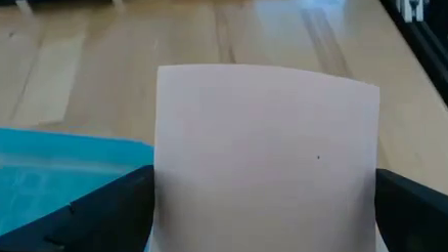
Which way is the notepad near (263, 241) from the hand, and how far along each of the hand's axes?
Left: 0.1 in, down: 0.2 in, back: 0.9 in.

